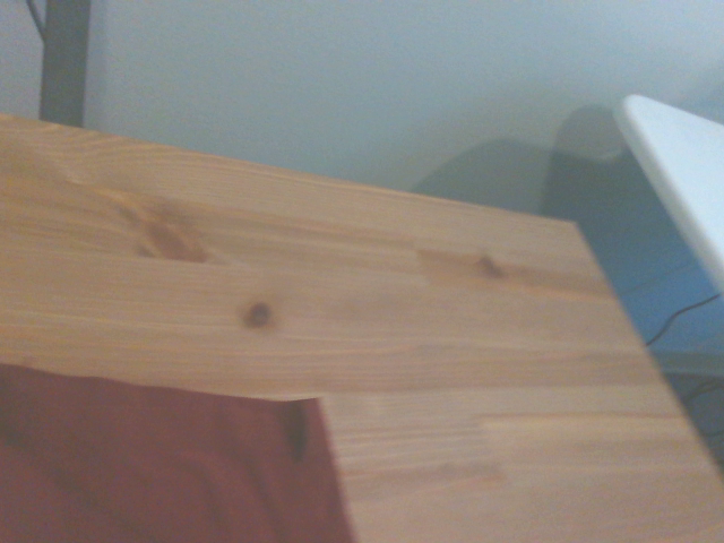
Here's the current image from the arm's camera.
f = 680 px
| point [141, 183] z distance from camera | 40.2 cm |
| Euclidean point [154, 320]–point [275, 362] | 6.7 cm |
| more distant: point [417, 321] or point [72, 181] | Point [417, 321] |
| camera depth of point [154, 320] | 35.3 cm |
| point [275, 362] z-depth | 37.3 cm |
